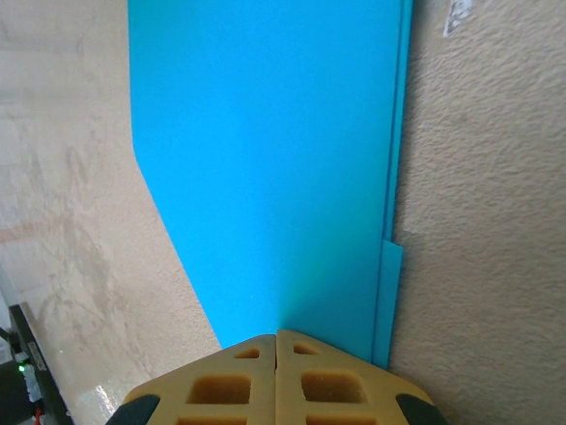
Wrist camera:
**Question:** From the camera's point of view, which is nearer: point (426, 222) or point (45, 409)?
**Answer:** Point (426, 222)

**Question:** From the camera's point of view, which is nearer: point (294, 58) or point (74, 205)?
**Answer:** Point (294, 58)

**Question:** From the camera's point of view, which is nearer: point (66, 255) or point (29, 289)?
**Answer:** Point (66, 255)

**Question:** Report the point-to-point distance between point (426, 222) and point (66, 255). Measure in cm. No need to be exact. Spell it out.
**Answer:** Twenty-four centimetres

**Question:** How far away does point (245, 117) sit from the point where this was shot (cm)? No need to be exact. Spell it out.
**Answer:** Nine centimetres

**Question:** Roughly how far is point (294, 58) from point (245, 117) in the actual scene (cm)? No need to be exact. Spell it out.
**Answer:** Two centimetres

